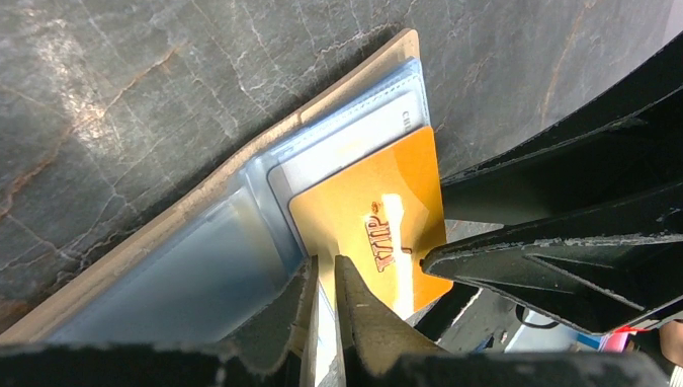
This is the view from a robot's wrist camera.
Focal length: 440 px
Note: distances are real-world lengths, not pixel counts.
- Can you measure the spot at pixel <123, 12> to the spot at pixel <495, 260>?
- about 13.6 cm
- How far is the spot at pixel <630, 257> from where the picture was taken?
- about 16.1 cm
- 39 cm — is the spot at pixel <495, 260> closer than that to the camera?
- yep
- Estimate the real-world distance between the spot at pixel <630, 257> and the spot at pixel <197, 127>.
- about 15.6 cm
